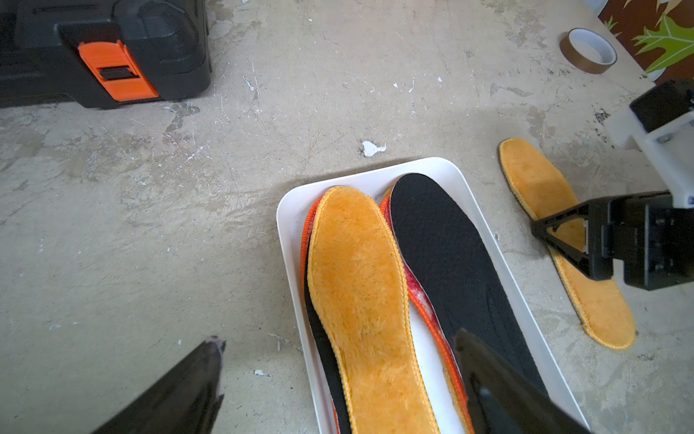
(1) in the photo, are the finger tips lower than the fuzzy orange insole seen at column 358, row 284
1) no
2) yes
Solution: 2) yes
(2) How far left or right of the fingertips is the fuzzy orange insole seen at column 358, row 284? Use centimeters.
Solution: 1.1 centimeters to the right
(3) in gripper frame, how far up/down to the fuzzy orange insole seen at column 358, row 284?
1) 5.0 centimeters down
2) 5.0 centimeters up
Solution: 1) 5.0 centimeters down
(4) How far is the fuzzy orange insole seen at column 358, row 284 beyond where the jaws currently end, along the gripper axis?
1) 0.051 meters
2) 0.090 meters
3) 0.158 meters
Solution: 2) 0.090 meters
